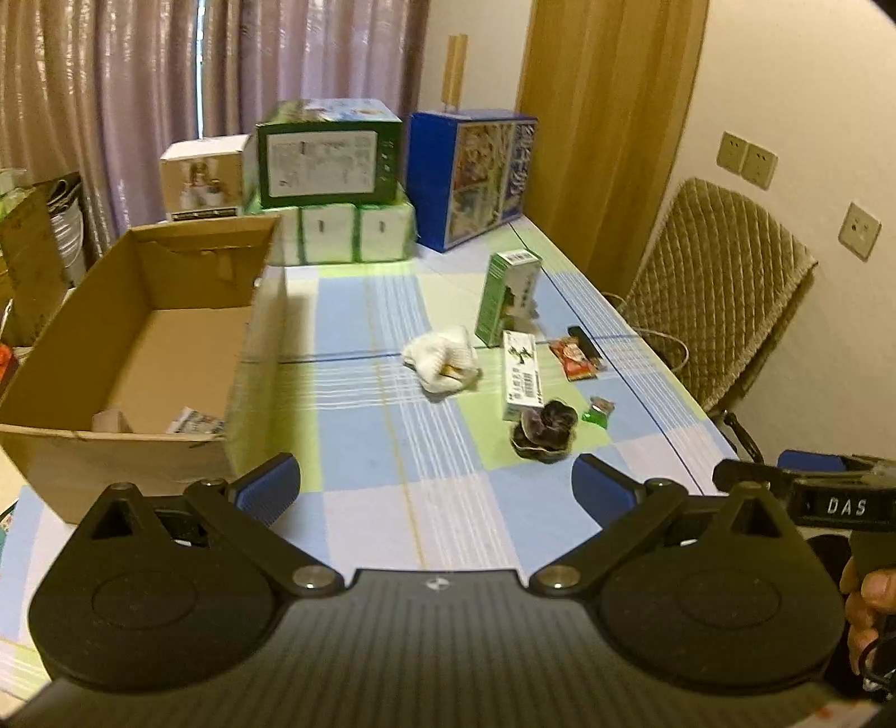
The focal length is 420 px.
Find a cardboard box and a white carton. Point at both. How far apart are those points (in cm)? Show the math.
Cardboard box: at (468, 160), depth ≈ 61.7 cm
White carton: at (521, 365), depth ≈ 46.0 cm
Gap across the image ≈ 32.5 cm
Depth gap = 61.7 − 46.0 = 15.7 cm
Straight-line distance = √(gap across the image² + depth gap²) = √(32.5² + 15.7²) = 36.1 cm
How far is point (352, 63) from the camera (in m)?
1.25
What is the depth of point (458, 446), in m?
0.40
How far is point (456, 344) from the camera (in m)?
0.43
